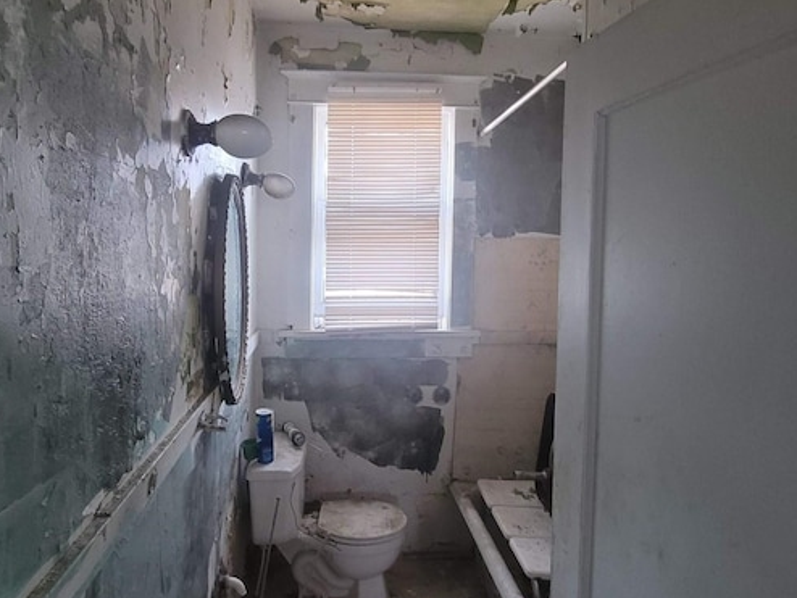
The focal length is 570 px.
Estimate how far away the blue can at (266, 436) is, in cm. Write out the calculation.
Edge pixels: (264, 407), (266, 465)
Real size ≈ 20.9 cm
Apparent size = √((266 − 264)² + (465 − 407)²) = 58 px
Depth = focal length × real size ÷ apparent size = 570 × 20.9 ÷ 58 = 205.4 cm
